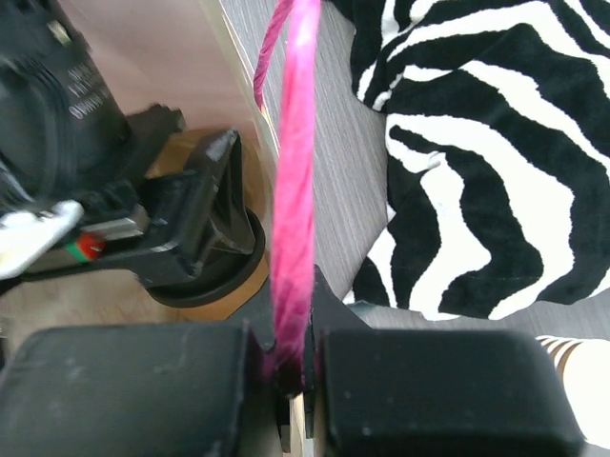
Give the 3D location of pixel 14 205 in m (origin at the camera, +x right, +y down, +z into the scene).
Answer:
(-0.096, -0.008, 0.122)

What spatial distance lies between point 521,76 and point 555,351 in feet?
1.265

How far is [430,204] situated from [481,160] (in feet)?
0.231

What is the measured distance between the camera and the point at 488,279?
0.368 m

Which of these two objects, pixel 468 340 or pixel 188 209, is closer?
pixel 468 340

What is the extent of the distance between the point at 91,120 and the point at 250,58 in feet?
1.211

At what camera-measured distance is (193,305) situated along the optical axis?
0.768 feet

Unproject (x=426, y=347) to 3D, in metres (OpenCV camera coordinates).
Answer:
(0.011, 0.011, 0.034)

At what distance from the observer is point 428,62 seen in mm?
390

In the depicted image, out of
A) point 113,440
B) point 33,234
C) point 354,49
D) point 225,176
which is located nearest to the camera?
point 113,440

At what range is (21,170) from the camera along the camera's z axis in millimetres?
120

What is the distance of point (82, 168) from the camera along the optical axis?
0.426 feet

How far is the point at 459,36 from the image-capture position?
373mm

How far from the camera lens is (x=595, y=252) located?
350mm

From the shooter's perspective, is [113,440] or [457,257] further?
[457,257]

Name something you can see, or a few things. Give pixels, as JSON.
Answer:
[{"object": "bag handle", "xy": [296, 143]}]

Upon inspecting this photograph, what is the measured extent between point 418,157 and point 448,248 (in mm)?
100

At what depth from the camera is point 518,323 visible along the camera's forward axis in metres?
0.475
